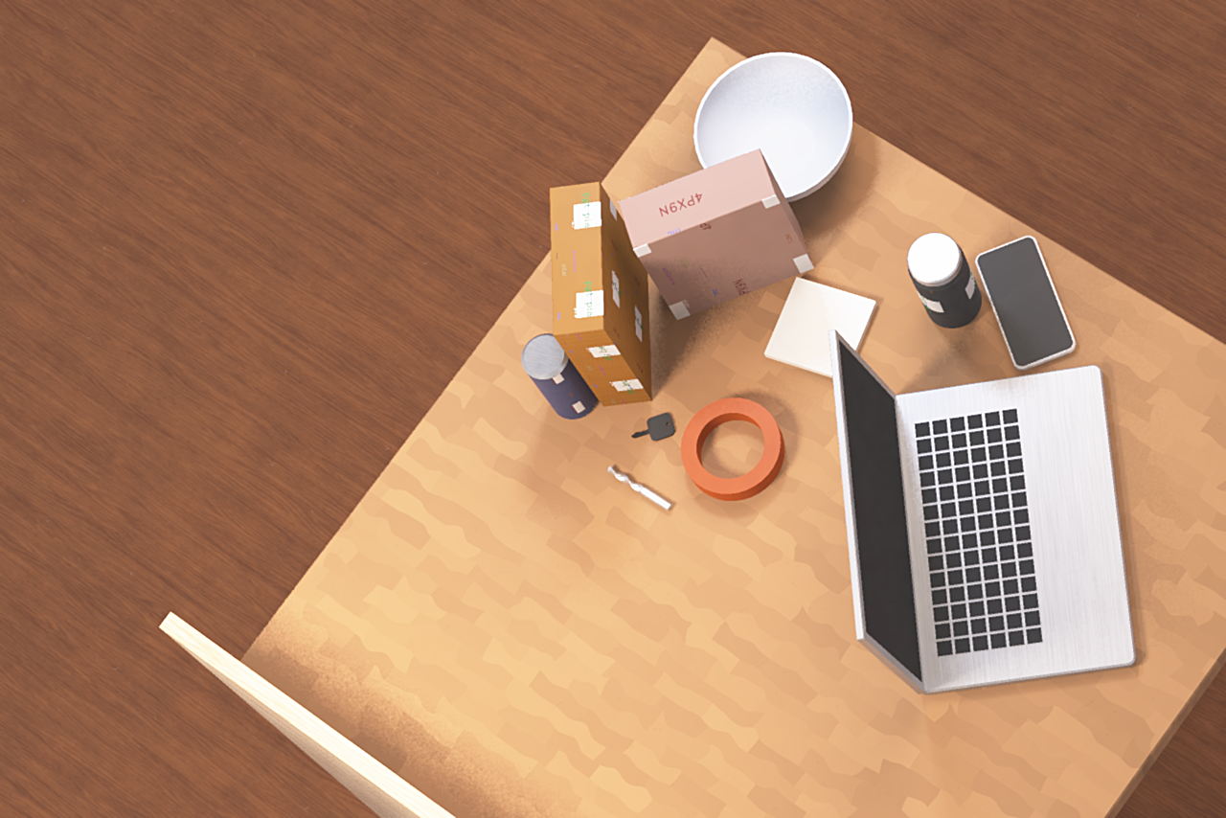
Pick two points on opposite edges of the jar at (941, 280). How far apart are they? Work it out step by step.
Physical span ≈ 6.1 cm
Edges: (917, 292), (969, 268)
Span in the image = √((969 - 917)² + (292 - 268)²) = 57 px
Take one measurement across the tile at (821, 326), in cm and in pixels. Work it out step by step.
Physical span ≈ 9.6 cm
Edges: (804, 369), (836, 289)
Span in the image = √((836 - 804)² + (369 - 289)²) = 86 px
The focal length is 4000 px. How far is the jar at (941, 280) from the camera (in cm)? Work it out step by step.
Depth = focal length · physical span / span in the image = 4000 · 6.1 / 57 = 428.1 cm
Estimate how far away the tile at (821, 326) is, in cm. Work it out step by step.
Depth = focal length · physical span / span in the image = 4000 · 9.6 / 86 = 446.5 cm
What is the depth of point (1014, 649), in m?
4.17
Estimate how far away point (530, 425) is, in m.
4.42
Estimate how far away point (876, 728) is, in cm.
419.5
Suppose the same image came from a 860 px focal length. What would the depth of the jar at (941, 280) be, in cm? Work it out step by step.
Depth = focal length · physical span / span in the image = 860 · 6.1 / 57 = 92.0 cm
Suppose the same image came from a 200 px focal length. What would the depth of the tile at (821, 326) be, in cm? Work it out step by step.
Depth = focal length · physical span / span in the image = 200 · 9.6 / 86 = 22.3 cm
